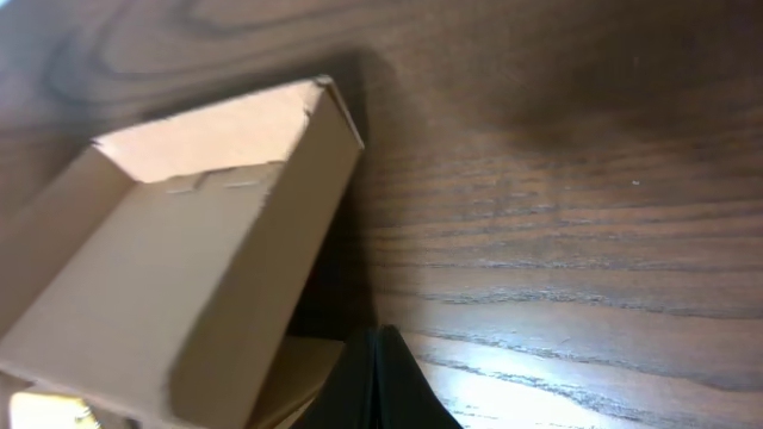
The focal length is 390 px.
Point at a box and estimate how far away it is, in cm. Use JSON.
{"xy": [160, 249], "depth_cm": 20.8}
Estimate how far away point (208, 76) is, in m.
0.256
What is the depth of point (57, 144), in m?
0.355
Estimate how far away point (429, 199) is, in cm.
18.8
